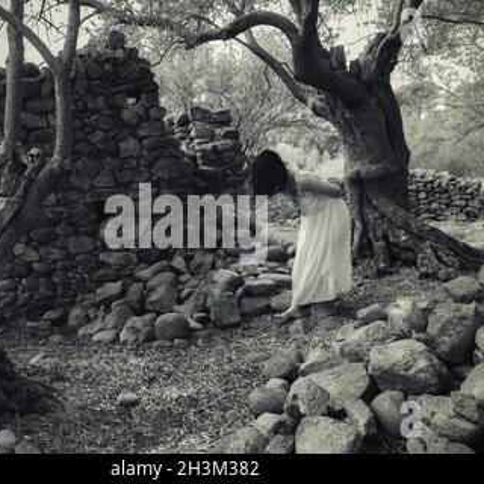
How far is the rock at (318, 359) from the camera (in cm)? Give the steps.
Edges: (299, 368), (340, 355)
Actual span: about 36.1 cm
Span in pixels = sqrt((340 - 299)^2 + (368 - 355)^2) = 43 px
Focal length: about 470 px
Depth = focal length * actual span / span in pixels = 470 * 36.1 / 43 = 394.6 cm
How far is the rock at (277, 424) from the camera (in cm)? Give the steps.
Edges: (252, 424), (295, 428)
Actual span: about 30.1 cm
Span in pixels = sqrt((295 - 252)^2 + (428 - 424)^2) = 43 px
Depth = focal length * actual span / span in pixels = 470 * 30.1 / 43 = 329.0 cm
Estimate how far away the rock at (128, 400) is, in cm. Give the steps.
Edges: (116, 399), (139, 399)
Actual span: about 20.3 cm
Span in pixels = 139 - 116 = 23 px
Depth = focal length * actual span / span in pixels = 470 * 20.3 / 23 = 414.8 cm
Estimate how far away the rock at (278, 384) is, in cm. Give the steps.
Edges: (265, 382), (290, 386)
Actual span: about 19.8 cm
Span in pixels = sqrt((290 - 265)^2 + (386 - 382)^2) = 25 px
Depth = focal length * actual span / span in pixels = 470 * 19.8 / 25 = 372.2 cm
